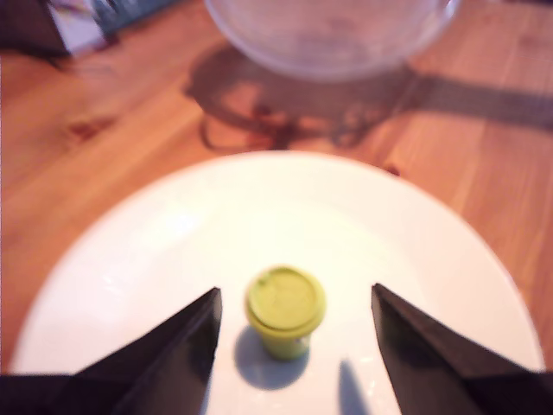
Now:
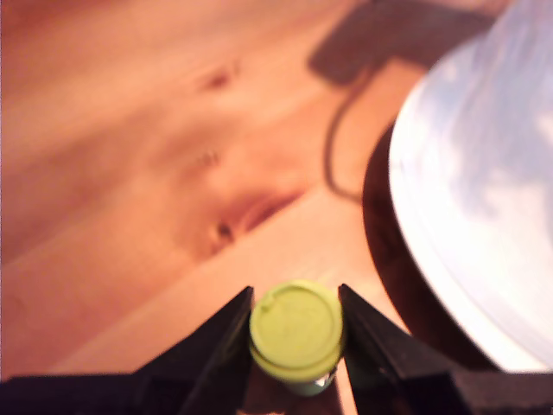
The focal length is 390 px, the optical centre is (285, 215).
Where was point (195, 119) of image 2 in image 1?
out of view
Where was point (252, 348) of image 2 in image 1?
on the gripper
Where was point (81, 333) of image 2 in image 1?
out of view
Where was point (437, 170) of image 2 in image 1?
[95, 336]
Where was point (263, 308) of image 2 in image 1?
moved
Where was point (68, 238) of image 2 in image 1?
out of view
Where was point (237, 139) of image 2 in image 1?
out of view
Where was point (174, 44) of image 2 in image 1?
out of view
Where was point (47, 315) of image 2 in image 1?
out of view
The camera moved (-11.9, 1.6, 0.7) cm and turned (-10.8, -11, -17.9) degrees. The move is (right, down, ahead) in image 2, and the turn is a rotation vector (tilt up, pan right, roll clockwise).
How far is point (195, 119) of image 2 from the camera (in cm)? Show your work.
In image 1: out of view, so can't triangulate
Depth by eye ~ 20.2 cm
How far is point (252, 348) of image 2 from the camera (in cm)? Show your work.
In image 1: it moves with the camera, so can't triangulate
Depth by eye ~ 10.9 cm
